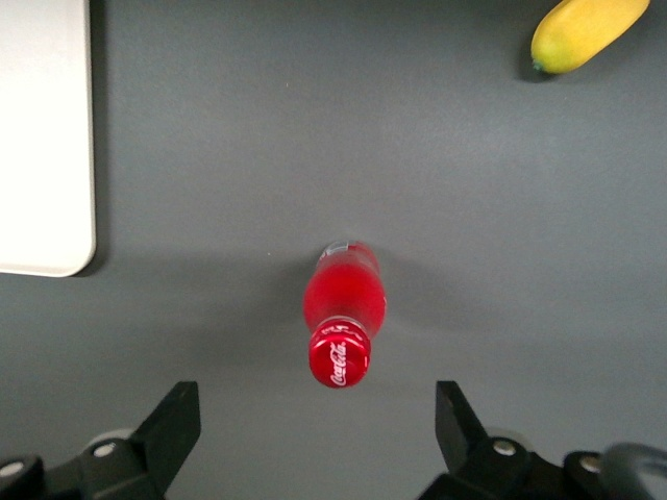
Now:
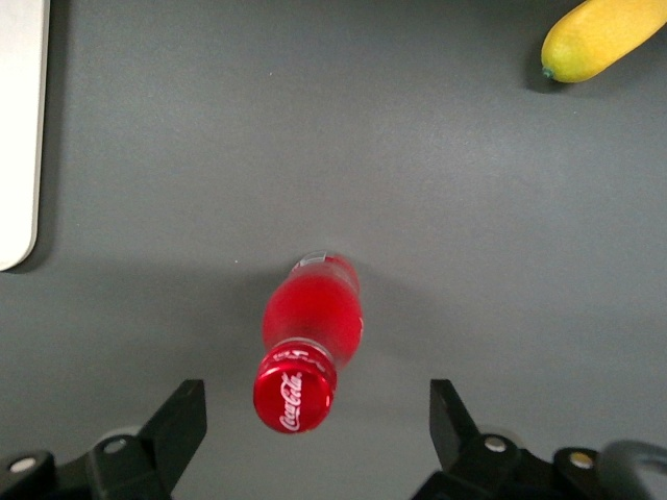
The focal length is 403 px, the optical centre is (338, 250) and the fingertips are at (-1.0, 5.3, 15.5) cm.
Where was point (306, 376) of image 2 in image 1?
[348, 345]
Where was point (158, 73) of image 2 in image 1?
[187, 92]
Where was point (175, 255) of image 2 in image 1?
[215, 252]
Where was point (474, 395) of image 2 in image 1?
[487, 358]
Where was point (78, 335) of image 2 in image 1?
[137, 326]
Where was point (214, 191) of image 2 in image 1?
[244, 193]
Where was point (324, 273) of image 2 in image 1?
[350, 261]
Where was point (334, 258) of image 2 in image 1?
[355, 246]
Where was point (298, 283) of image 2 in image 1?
[331, 272]
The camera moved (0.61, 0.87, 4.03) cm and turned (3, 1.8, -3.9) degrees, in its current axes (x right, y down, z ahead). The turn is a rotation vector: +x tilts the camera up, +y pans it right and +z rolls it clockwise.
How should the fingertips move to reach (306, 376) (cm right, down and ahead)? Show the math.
In image 1: (348, 345)
Lens distortion: small
Without the rotation = (348, 345) rotated by (-3, -1.8, 3.9) degrees = (328, 368)
Disparity in x = 328 - 306 = 22 px
Pixels from centre = 328 - 338 = -10 px
Depth = (focal length × move right - pixels from centre × move ahead) / disparity = (403 × 0.61 - (-10) × 4.03) / 22 = (245.83 - (-40.3)) / 22 = 286.13 / 22 = 13.0 cm
Right of the camera = (x - centre x) × depth / focal length = (306 - 338) × 13.0 / 403 = -1.0 cm
Down from the camera = (y - centre y) × depth / focal length = (376 - 250) × 13.0 / 403 = 4.1 cm
From the fingertips = (right, down, depth) - fingertips = (-1.0, 4.1, 13.0) - (-1.0, 5.3, 15.5) = (0.0, -1.2, -2.5) cm
Between the fingers? maybe
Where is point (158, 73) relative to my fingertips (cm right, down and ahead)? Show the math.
In image 1: (187, 92)
Lens distortion: small
Without the rotation = (187, 92) rotated by (-3, -1.8, 3.9) degrees = (186, 104)
Disparity in y = 104 - 73 = 31 px
Pixels from centre = 104 - 250 = -146 px
Depth = (focal length × move down - pixels from centre × move ahead) / disparity = (403 × 0.87 - (-146) × 4.03) / 31 = (350.61 - (-588.38)) / 31 = 938.99 / 31 = 30.3 cm
Right of the camera ≈ -13.7 cm
Down from the camera ≈ -13.5 cm
From the fingertips = (right, down, depth) - fingertips = (-13.7, -13.5, 30.3) - (-1.0, 5.3, 15.5) = (-12.7, -18.8, 14.8) cm
Between the fingers? no
